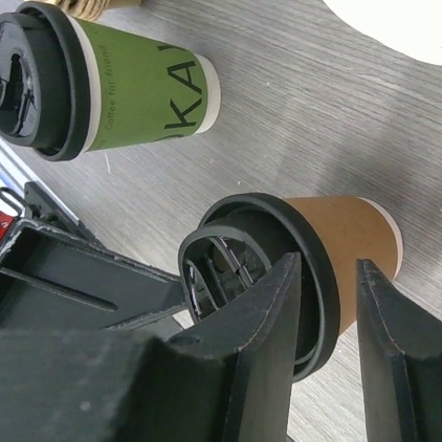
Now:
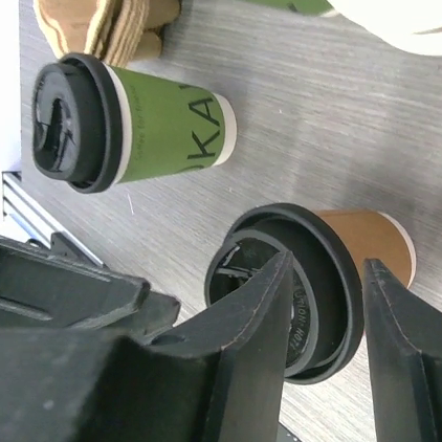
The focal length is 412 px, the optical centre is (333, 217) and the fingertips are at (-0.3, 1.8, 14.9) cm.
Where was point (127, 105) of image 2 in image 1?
[95, 68]
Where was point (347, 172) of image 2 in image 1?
[334, 158]
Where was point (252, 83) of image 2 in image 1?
[240, 48]
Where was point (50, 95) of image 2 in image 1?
[8, 49]
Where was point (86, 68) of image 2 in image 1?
[48, 22]
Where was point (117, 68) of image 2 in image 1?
[86, 22]
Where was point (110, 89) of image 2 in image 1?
[76, 49]
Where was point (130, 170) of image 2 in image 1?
[99, 140]
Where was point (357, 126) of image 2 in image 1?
[349, 110]
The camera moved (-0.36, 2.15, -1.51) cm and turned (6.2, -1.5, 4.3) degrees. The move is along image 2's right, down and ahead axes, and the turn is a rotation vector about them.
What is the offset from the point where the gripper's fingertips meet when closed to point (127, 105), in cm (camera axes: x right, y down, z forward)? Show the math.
Same point in image 1: (95, 68)
Lens distortion: small
Without the rotation = (95, 68) rotated by (-6.2, 1.5, -4.3) degrees = (108, 135)
Disparity in y = 135 - 105 = 30 px
Pixels from centre = 135 - 217 = -82 px
Depth = (focal length * move down - pixels from centre * move ahead) / disparity = (412 * 2.15 - (-82) * (-1.51)) / 30 = (885.8 - 123.82) / 30 = 761.98 / 30 = 25.4 cm
Right of the camera ≈ -12.9 cm
Down from the camera ≈ -7.0 cm
From the fingertips = (right, down, depth) - fingertips = (-12.9, -7.0, 25.4) - (-0.3, 1.8, 14.9) = (-12.6, -8.8, 10.5) cm
Between the fingers? no
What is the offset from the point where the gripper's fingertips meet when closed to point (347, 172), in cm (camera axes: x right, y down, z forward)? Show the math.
Same point in image 1: (334, 158)
Lens distortion: small
Without the rotation = (334, 158) rotated by (-6.2, 1.5, -4.3) degrees = (342, 203)
Disparity in y = 203 - 172 = 31 px
Pixels from centre = 203 - 217 = -14 px
Depth = (focal length * move down - pixels from centre * move ahead) / disparity = (412 * 2.15 - (-14) * (-1.51)) / 31 = (885.8 - 21.14) / 31 = 864.66 / 31 = 27.9 cm
Right of the camera = (x - centre x) * depth / focal length = (347 - 333) * 27.9 / 412 = 0.9 cm
Down from the camera = (y - centre y) * depth / focal length = (172 - 217) * 27.9 / 412 = -3.0 cm
From the fingertips = (right, down, depth) - fingertips = (0.9, -3.0, 27.9) - (-0.3, 1.8, 14.9) = (1.2, -4.8, 13.0) cm
Between the fingers? no
